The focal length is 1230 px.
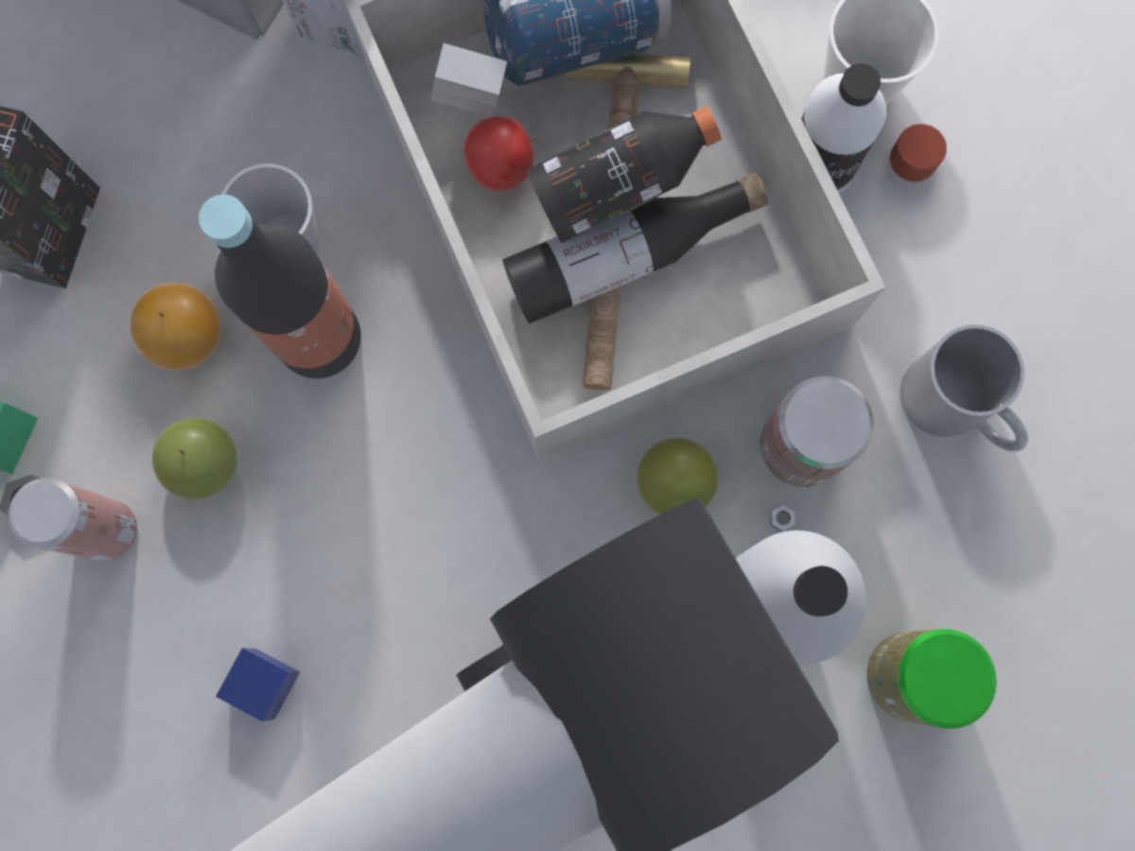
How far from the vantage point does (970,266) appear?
1095mm

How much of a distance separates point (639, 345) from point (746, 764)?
671mm

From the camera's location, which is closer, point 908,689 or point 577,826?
point 577,826

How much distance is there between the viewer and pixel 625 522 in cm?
105.4

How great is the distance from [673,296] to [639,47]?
21.8 cm

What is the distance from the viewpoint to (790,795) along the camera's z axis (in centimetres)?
101.1

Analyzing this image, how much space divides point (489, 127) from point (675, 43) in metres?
0.208

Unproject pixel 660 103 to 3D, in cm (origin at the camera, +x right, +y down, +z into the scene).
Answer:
(8.5, -29.4, 112.2)

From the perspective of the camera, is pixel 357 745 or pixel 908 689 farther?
pixel 357 745

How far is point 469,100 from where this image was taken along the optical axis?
3.419 ft

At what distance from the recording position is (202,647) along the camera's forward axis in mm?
1037

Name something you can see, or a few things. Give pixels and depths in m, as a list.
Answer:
- cup (882, 40): 1.102 m

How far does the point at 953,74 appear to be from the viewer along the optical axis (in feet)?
3.703

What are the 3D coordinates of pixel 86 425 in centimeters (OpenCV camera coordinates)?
(-41.9, 0.0, 107.3)

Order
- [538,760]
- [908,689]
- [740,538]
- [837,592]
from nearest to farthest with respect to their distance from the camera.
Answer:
[538,760], [837,592], [908,689], [740,538]

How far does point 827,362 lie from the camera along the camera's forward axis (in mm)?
1079

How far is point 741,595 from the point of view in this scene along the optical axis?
0.468 metres

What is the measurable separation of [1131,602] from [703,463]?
15.21 inches
